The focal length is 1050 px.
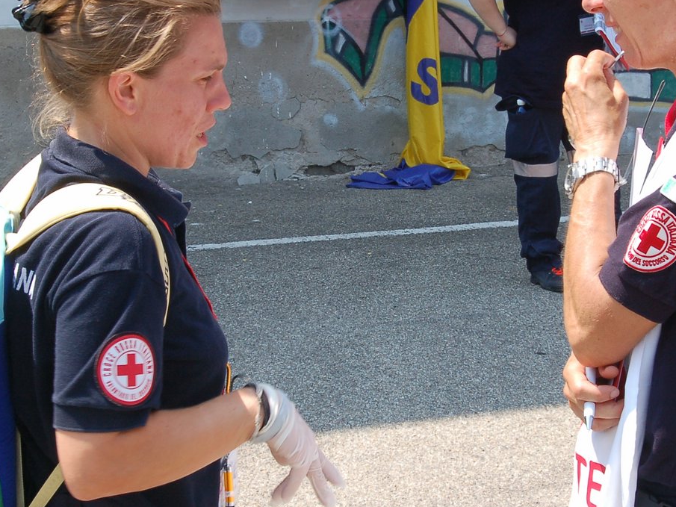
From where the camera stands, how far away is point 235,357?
470cm

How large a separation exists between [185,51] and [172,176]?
6701 millimetres

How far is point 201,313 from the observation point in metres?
1.64

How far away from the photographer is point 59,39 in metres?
1.65

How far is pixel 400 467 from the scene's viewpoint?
12.1 feet

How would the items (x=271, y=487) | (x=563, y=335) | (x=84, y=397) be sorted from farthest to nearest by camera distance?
(x=563, y=335) > (x=271, y=487) > (x=84, y=397)

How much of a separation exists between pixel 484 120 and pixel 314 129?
4.96 feet

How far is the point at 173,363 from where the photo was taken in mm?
1605

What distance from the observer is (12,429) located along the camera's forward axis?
1.58 metres

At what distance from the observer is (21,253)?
1548mm

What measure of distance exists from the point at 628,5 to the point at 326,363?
3.10m

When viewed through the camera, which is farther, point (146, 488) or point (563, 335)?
point (563, 335)

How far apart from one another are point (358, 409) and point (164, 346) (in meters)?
2.62

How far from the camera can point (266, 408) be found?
171 centimetres

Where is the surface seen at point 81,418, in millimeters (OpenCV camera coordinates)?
(-357, 229, 1471)

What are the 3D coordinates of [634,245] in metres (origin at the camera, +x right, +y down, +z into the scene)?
(0.44, -0.01, 1.53)

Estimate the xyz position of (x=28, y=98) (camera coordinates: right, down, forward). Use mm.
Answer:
(-2299, -1152, 7814)

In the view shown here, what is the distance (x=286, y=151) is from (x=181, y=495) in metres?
6.97

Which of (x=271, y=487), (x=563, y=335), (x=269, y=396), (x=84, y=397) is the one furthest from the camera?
(x=563, y=335)

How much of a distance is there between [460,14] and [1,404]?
25.5ft

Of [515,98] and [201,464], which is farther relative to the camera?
[515,98]

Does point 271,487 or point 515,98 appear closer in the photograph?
point 271,487

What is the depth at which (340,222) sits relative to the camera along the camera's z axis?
23.7 feet
